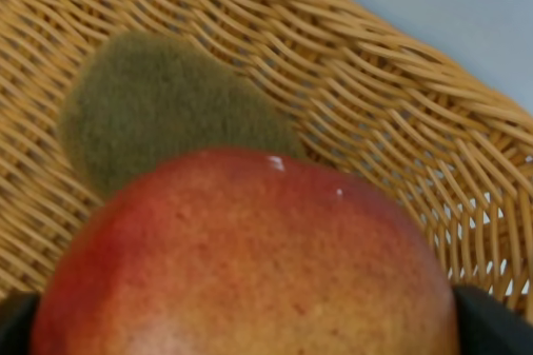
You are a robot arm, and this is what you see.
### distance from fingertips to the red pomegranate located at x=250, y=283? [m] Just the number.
0.034

